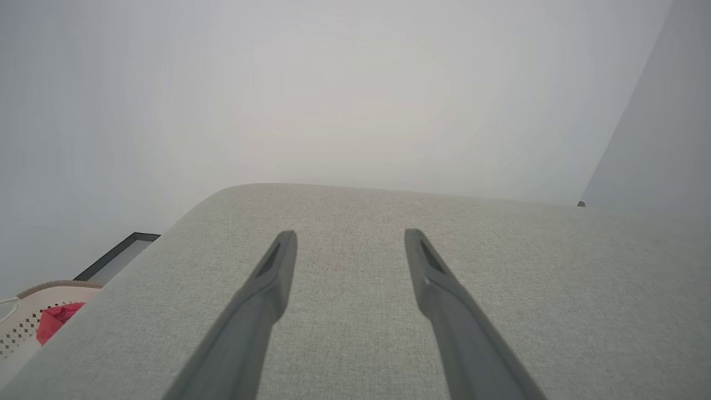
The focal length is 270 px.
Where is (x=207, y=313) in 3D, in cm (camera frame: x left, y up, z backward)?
(14.2, -11.8, -25.7)

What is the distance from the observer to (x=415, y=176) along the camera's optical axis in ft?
2.461

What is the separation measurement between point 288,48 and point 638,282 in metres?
0.736

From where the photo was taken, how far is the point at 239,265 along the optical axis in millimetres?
318

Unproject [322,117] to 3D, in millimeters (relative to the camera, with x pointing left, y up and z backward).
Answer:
(83, 189, -702)

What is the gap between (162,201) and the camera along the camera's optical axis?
2.886ft

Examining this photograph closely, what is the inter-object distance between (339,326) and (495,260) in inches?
7.94

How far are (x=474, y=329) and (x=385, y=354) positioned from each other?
0.639ft

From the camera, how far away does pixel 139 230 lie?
95.4 centimetres

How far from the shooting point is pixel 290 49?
63.2cm

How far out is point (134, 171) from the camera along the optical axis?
83.5 centimetres

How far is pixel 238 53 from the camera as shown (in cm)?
64.5

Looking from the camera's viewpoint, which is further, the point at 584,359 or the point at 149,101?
the point at 149,101

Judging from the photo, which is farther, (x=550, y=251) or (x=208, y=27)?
(x=208, y=27)

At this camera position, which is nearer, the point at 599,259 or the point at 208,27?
the point at 599,259

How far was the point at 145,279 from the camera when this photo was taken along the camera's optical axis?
30.4cm

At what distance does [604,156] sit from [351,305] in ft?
2.768
